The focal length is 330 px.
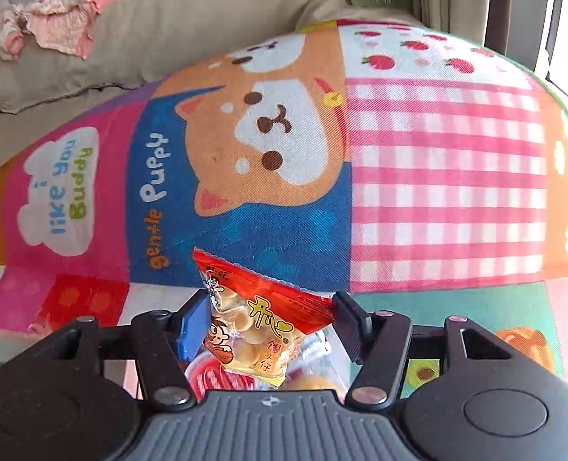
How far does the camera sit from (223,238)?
0.279 meters

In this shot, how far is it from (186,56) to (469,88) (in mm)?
753

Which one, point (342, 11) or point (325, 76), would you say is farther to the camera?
point (342, 11)

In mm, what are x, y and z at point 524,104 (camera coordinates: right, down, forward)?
(233, -118, 246)

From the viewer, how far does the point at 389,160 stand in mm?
258

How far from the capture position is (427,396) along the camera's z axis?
0.184 ft

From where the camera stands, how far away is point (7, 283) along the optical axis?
0.284 metres

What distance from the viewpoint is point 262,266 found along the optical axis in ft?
0.914

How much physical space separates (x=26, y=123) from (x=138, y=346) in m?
1.115

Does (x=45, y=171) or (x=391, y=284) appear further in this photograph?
(x=45, y=171)

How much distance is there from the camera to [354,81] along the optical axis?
277mm

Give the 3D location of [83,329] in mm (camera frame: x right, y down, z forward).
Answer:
(-56, 28, 79)

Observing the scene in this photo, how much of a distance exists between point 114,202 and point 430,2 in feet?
2.174

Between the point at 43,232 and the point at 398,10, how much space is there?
0.826 meters

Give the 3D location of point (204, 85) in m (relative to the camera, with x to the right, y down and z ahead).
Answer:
(-0.078, -0.144, 0.305)

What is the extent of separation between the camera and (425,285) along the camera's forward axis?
0.880 feet

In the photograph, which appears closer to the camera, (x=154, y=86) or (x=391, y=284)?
(x=391, y=284)

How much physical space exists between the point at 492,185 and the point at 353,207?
0.130 metres

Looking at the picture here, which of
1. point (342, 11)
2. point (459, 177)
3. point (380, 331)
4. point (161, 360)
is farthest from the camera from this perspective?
point (342, 11)

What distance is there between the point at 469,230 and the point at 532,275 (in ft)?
0.294

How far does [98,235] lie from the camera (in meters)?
0.290

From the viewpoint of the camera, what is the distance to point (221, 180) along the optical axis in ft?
0.900

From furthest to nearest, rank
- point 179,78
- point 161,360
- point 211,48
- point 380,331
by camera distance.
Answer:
point 211,48, point 179,78, point 380,331, point 161,360
